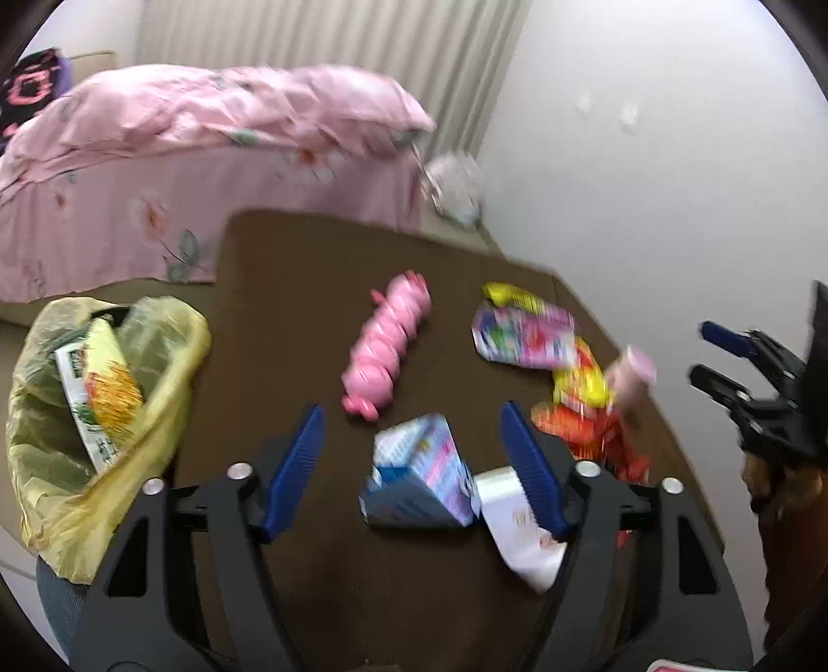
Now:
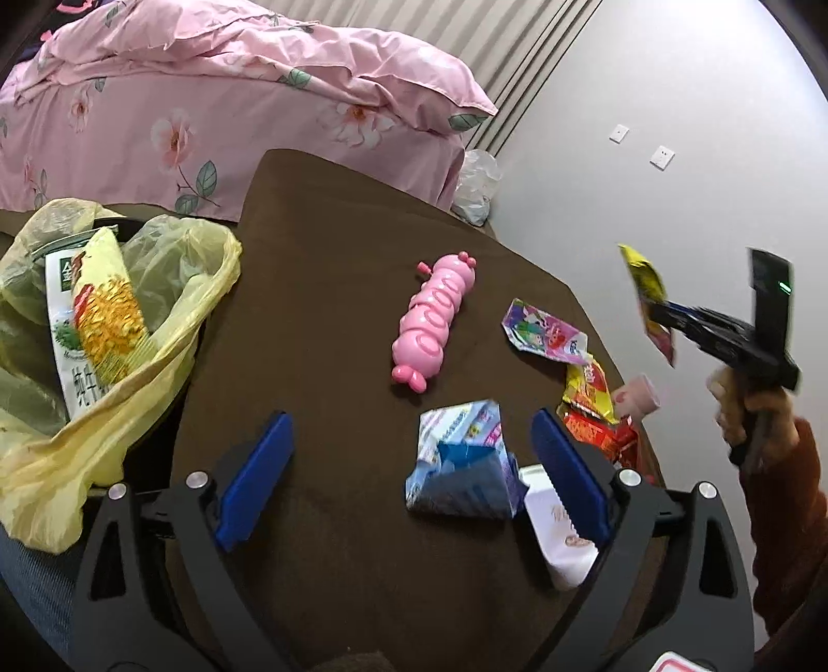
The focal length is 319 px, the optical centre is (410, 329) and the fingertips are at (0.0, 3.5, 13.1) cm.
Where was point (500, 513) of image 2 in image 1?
[448, 522]
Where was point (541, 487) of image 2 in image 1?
[501, 492]
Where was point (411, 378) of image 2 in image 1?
[362, 407]
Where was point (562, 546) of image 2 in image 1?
[533, 549]
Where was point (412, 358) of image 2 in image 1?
[361, 389]
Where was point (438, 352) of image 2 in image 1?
[385, 381]
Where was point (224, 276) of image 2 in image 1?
[193, 351]
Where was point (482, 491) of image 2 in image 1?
[417, 506]
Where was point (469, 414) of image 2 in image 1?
[415, 433]
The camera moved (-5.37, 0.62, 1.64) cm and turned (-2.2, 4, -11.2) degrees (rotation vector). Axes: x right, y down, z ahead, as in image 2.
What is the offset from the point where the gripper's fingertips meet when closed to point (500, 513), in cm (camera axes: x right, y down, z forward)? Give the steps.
In image 1: (448, 522)
Lens distortion: too large to triangulate
Estimated depth ~ 13.0 cm
Right of the camera ~ 4.3 cm
Down from the camera ~ 8.8 cm
Offset = (right, down, depth) - fingertips = (4.3, 8.8, 13.0) - (0.0, 3.5, 13.1) = (4.3, 5.3, -0.1) cm
Between the fingers? no
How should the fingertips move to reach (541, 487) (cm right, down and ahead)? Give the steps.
In image 1: (501, 492)
Lens distortion: too large to triangulate
Estimated depth ~ 15.8 cm
Right of the camera ~ 7.7 cm
Down from the camera ~ 9.2 cm
Offset = (right, down, depth) - fingertips = (7.7, 9.2, 15.8) - (0.0, 3.5, 13.1) = (7.7, 5.7, 2.7) cm
Between the fingers? no
